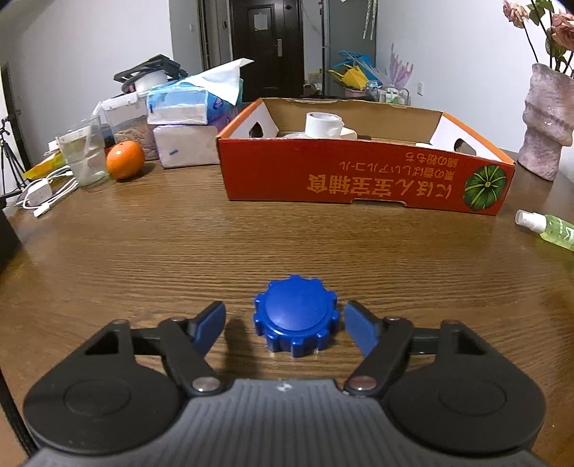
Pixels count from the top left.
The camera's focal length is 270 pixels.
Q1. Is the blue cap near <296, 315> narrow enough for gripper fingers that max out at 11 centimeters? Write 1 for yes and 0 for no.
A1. 1

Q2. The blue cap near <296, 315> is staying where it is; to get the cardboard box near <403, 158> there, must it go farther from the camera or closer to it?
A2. closer

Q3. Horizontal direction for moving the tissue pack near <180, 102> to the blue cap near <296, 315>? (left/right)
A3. right

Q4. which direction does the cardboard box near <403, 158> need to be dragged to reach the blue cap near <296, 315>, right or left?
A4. left

